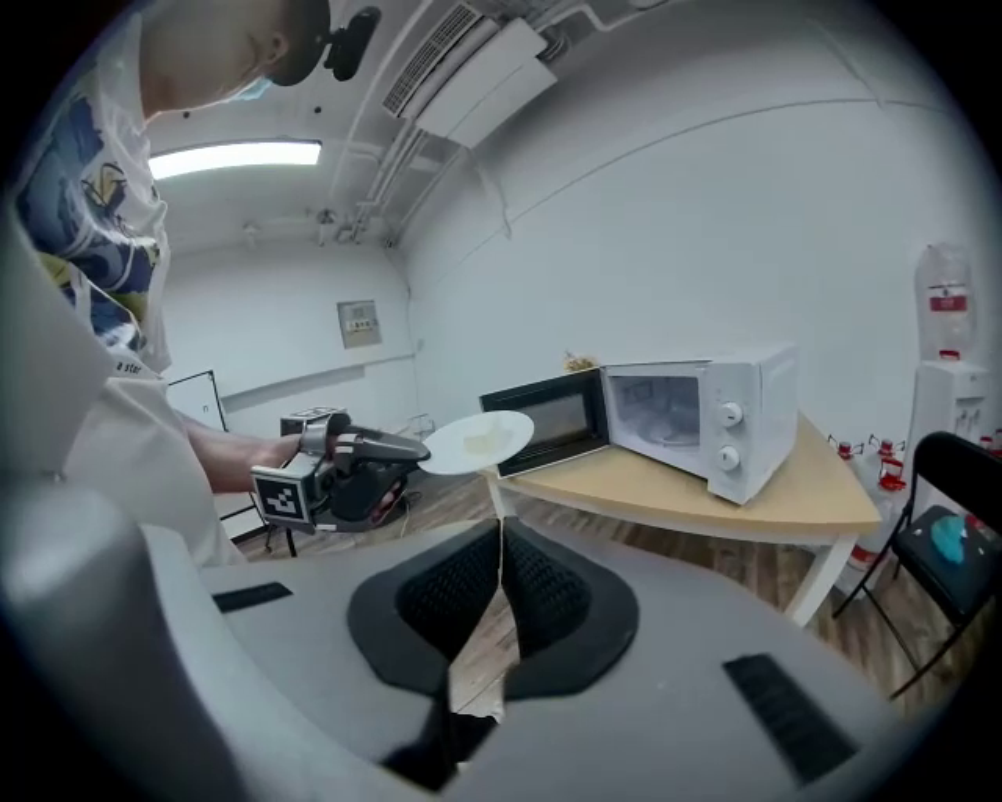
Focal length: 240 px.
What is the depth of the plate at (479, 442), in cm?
28.3
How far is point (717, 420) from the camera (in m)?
0.309
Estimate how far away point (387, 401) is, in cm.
263.7
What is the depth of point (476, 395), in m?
2.145
